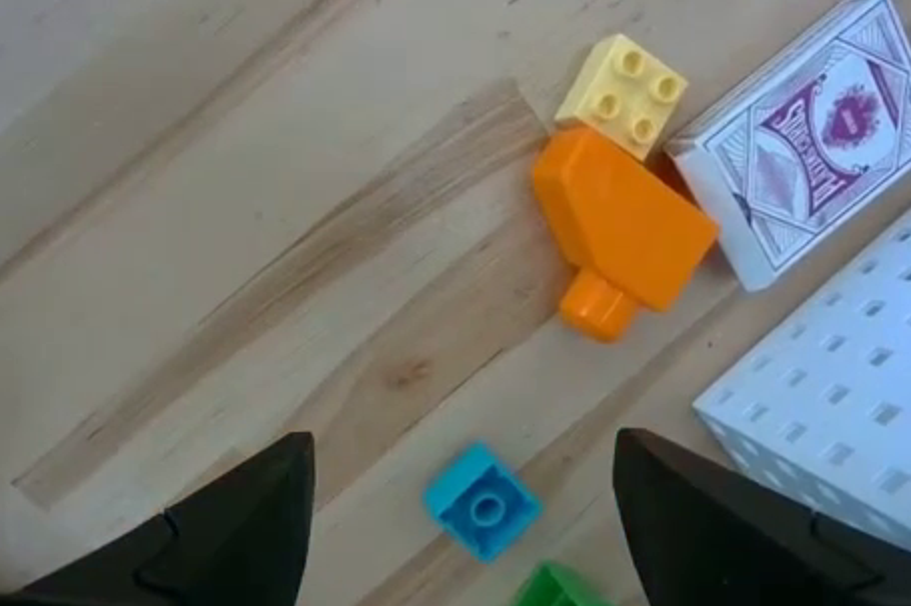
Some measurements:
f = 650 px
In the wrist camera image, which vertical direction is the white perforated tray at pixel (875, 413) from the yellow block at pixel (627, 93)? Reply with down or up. Down.
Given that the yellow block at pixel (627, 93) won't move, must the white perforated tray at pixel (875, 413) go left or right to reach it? Left.
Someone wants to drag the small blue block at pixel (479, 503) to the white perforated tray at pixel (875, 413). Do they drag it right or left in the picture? Right.
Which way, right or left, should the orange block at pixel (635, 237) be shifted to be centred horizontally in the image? Left.
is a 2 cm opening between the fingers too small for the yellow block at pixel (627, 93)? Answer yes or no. Yes.
